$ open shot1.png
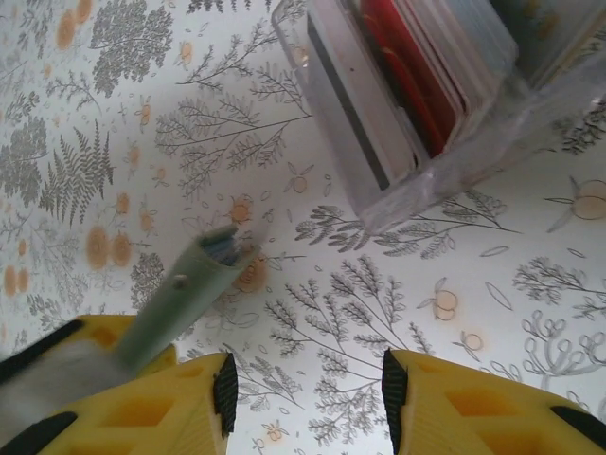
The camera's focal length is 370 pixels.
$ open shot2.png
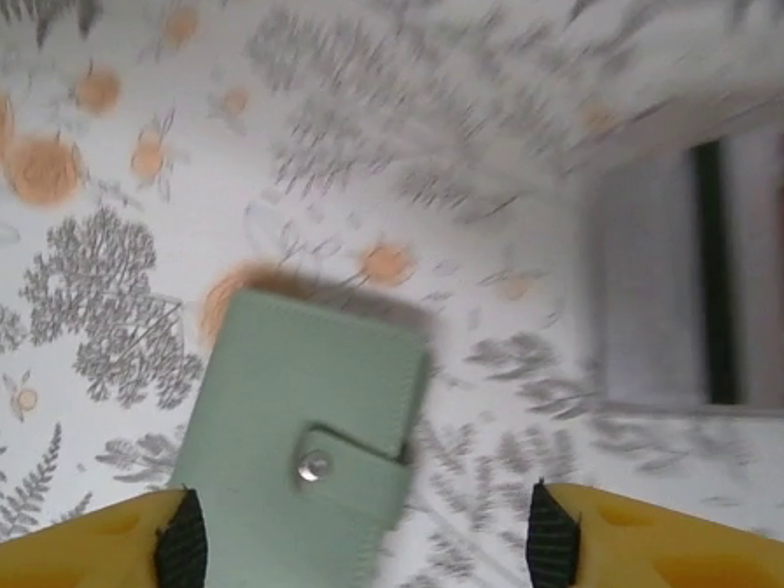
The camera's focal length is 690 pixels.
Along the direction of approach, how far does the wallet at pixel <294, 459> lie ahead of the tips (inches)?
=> 4.5
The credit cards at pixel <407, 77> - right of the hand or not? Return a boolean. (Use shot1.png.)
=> true
